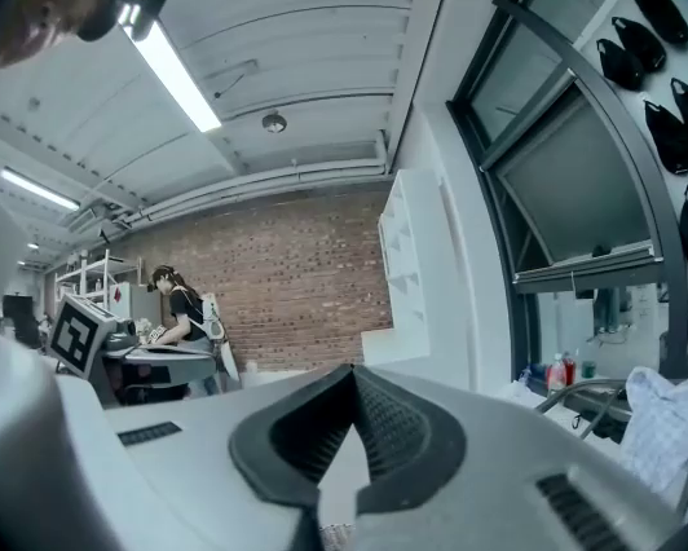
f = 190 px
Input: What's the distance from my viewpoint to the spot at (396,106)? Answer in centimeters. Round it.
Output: 144 cm
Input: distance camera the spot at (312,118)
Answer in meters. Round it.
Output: 1.62 m
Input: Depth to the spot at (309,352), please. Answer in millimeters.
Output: 2116 mm
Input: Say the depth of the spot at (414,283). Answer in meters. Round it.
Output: 1.31 m
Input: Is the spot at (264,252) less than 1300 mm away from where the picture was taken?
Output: No
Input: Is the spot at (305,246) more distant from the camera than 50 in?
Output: Yes
